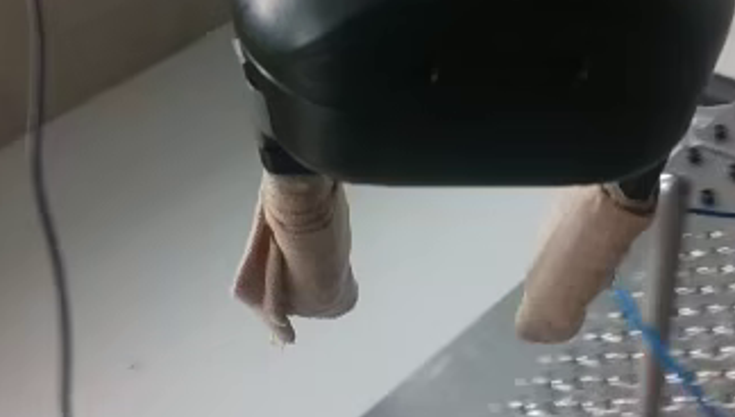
[request] Work out how far the point at (218,275) is from the camera's viewpoint. Report lengths in feet. Leave out the unit.
[reply] 5.0
[request] How far is the thin post located at (659,300) from where the picture was taken in feet? Leave out the unit.
[reply] 0.8
[request] Which is farther from the spot the photo was taken from, the point at (171,363) or the point at (94,164)?
[reply] point at (94,164)
[request] What's the depth to the point at (55,82) in feet? Leave out the unit.
[reply] 7.4
[request] Where along the depth axis is the point at (237,316), counting from the camera in feet? Leave out the unit.
[reply] 4.6
[request] Estimate how far the thin post located at (659,300) lies from the point at (119,137) in the physical scene. Report lengths in feet. Leave out the unit.
[reply] 6.7
